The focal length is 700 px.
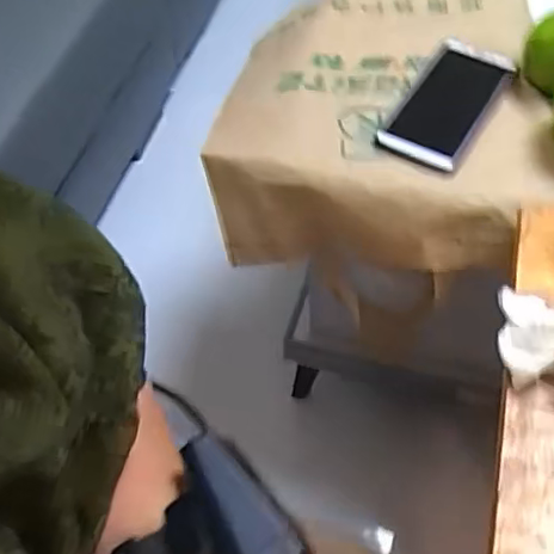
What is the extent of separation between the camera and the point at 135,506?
328 mm

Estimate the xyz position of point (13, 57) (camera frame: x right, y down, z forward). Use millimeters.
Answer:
(-449, -375, 1187)

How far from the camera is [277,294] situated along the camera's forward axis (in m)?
1.34

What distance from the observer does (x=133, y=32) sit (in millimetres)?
1183

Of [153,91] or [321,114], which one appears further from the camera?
[153,91]

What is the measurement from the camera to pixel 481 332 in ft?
2.72

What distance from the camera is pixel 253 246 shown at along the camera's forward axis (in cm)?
65.0

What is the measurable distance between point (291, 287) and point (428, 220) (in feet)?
2.52

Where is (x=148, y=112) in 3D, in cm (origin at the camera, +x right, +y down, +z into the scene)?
(-23.9, -30.6, 129.6)

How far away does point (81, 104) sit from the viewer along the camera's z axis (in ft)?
4.03

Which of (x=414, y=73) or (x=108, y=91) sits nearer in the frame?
(x=414, y=73)

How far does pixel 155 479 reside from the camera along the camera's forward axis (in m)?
0.34

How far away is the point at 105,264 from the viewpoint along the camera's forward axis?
1.156ft

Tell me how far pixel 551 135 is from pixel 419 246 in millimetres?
146

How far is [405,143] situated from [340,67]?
114mm

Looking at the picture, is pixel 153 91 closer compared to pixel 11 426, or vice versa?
pixel 11 426

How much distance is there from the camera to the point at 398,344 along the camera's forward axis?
2.876ft

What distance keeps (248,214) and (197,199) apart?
76.1 centimetres

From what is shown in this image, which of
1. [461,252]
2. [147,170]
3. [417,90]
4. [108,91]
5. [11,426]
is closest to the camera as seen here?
[11,426]

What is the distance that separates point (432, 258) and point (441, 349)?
29.6cm

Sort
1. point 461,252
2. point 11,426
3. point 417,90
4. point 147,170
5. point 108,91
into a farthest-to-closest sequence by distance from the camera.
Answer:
1. point 147,170
2. point 108,91
3. point 417,90
4. point 461,252
5. point 11,426

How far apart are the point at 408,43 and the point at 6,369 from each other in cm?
53.8

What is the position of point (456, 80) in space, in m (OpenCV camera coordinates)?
(0.168, -0.184, 0.645)
